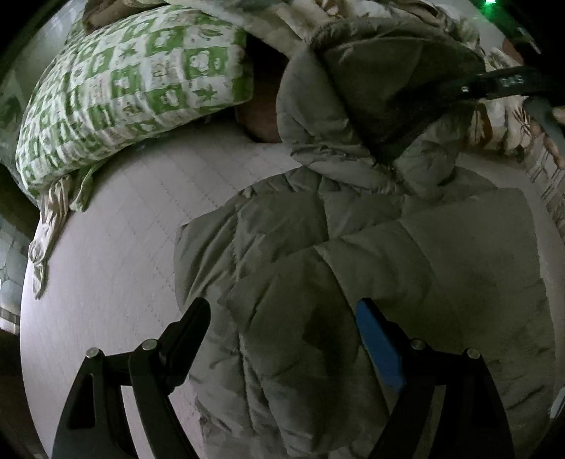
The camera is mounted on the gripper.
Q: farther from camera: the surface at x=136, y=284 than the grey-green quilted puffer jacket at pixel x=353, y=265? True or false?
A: true
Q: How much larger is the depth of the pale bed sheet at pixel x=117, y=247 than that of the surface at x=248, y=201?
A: Depth difference is 4.4 cm.
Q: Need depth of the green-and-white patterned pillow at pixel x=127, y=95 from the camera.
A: Depth: 15.5 cm.
